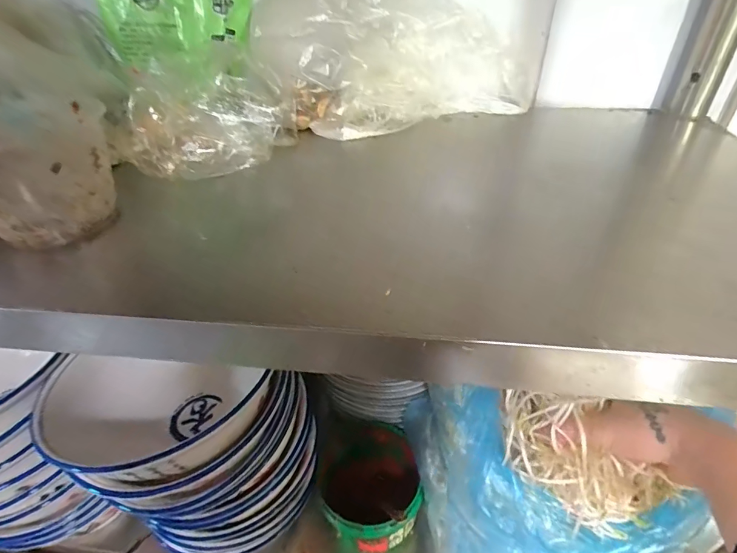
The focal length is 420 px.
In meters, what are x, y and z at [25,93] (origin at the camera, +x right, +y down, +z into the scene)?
(-0.268, -0.143, 0.326)

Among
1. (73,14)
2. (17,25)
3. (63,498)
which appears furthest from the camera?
(63,498)

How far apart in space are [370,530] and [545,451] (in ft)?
0.783

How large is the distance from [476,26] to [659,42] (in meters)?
0.207

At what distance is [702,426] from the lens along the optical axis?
287mm

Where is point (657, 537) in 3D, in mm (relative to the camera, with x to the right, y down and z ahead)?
(232, 210, 336)

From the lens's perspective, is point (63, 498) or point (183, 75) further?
point (63, 498)

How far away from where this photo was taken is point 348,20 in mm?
425

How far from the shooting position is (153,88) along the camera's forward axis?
351 millimetres

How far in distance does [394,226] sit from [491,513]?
1.100 ft

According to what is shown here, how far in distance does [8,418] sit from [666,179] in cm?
73.8

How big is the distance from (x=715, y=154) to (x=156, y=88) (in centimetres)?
60.8

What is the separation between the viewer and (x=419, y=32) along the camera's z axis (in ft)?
1.463

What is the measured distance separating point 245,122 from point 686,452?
445 millimetres

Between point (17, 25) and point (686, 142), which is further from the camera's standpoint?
point (686, 142)

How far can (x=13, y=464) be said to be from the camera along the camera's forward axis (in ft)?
1.270

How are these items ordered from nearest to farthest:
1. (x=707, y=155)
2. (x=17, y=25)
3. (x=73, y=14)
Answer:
(x=17, y=25)
(x=73, y=14)
(x=707, y=155)

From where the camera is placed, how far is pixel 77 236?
0.313 metres

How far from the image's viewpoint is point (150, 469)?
0.313 meters

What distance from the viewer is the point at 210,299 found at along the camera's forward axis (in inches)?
21.16

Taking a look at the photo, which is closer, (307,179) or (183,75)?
(183,75)

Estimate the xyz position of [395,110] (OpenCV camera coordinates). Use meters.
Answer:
(0.031, -0.191, 0.480)

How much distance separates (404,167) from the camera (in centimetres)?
50.2
